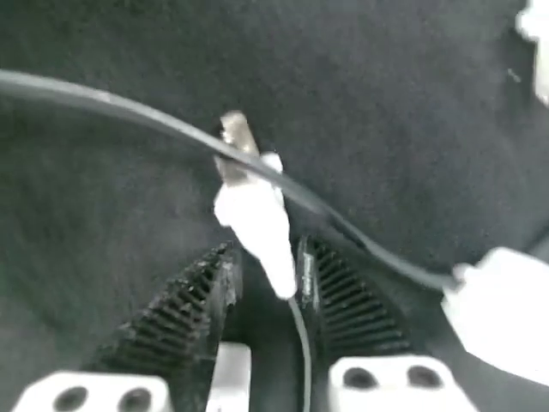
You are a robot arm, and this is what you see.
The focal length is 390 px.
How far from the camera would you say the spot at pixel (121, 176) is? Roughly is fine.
Approx. 12 centimeters.

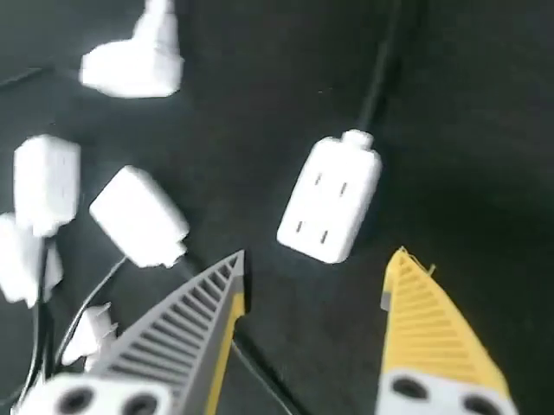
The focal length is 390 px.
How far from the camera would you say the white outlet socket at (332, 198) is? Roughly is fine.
Approx. 15 centimeters.

